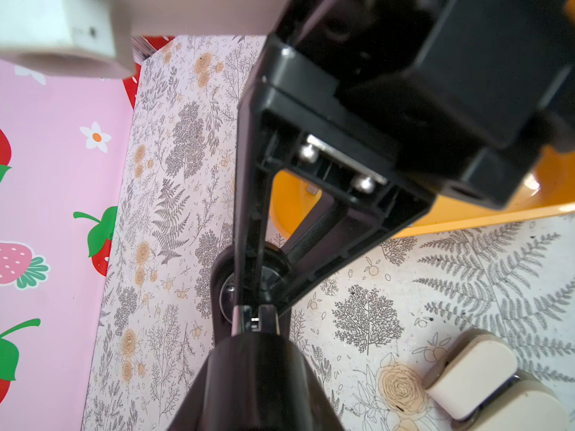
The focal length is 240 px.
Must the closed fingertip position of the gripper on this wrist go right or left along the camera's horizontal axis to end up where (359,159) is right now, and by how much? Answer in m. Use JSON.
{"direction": "right", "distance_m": 0.032}

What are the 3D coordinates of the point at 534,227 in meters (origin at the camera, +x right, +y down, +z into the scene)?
(0.194, 0.010, 0.219)

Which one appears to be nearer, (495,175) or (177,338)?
(495,175)

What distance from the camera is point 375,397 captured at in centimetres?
22.8

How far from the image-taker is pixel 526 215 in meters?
0.169

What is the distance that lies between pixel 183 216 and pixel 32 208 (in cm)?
28.5

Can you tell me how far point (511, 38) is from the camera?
0.153 ft

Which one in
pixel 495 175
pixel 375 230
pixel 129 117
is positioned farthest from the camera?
pixel 129 117

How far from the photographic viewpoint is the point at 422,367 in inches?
8.71

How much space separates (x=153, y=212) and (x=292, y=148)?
0.448 meters

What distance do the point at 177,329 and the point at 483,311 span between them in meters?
0.361

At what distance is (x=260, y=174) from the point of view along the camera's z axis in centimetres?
6.9

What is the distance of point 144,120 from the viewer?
0.526 m

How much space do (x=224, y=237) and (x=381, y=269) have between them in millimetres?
209

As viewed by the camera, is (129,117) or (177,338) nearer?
(177,338)

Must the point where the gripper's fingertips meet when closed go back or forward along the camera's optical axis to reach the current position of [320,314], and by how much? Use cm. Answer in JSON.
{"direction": "forward", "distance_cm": 17.4}

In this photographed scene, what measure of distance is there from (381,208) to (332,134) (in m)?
0.032

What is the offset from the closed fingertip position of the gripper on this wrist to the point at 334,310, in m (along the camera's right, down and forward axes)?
(0.060, 0.040, 0.169)

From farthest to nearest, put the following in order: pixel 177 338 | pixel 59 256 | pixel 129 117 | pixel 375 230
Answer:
pixel 129 117 → pixel 59 256 → pixel 177 338 → pixel 375 230

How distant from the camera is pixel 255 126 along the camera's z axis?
6.2 centimetres

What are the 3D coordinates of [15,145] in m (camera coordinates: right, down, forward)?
(-0.484, -0.118, 0.376)

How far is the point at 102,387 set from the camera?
15.03 inches

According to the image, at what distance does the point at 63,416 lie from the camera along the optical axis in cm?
38.4

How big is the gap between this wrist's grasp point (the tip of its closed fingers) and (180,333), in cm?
31.0

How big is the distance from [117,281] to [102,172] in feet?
0.783

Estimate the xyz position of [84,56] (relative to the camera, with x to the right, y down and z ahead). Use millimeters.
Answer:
(-52, -38, 57)

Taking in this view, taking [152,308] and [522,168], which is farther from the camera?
[152,308]
